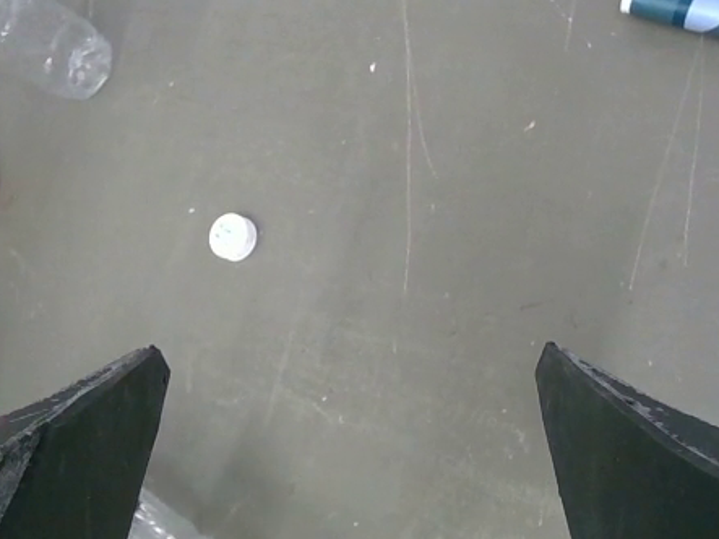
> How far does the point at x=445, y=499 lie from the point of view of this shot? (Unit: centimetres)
About 34.0cm
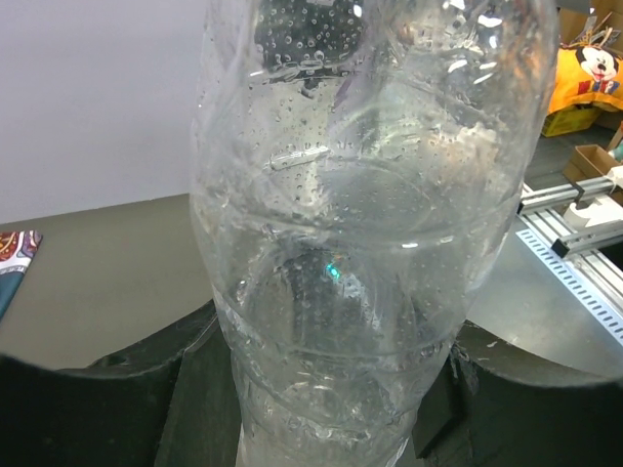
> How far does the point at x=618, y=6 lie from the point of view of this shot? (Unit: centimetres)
About 234.0cm
